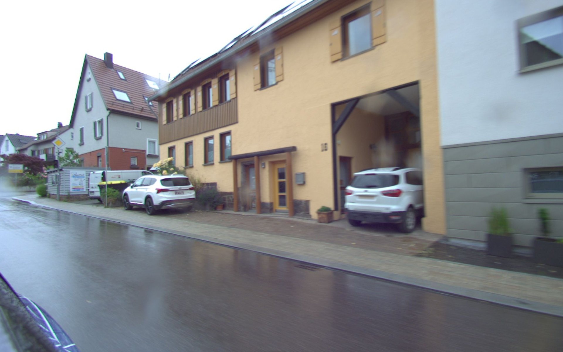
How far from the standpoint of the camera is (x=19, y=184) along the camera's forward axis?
36118 millimetres

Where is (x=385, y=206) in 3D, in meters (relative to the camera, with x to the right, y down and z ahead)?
(2.70, 0.77, 7.29)

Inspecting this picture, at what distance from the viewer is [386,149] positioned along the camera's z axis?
12190 millimetres

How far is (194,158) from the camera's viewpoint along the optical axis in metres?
15.5

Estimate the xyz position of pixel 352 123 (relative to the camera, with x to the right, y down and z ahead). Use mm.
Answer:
(2694, -1781, 10513)

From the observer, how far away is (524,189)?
222 inches

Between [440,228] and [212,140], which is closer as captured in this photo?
[440,228]

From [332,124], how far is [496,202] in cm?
503

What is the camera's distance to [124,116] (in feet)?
80.7

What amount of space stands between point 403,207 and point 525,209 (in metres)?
2.29

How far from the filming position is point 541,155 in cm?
549

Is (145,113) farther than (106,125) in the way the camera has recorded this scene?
Yes

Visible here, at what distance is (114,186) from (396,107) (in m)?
15.2

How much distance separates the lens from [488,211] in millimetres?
6073

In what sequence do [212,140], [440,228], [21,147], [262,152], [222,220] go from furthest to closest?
[21,147] → [212,140] → [262,152] → [222,220] → [440,228]

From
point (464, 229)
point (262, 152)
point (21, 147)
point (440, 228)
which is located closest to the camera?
point (464, 229)

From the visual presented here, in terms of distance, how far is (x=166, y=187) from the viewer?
39.5 ft

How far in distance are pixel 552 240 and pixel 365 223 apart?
381 centimetres

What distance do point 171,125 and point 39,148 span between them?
1927 inches

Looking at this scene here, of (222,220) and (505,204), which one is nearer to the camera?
(505,204)

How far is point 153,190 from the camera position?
1208 cm

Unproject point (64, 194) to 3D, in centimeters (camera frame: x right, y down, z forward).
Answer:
(-1517, 132, 2092)

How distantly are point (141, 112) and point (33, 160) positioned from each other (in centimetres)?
3141
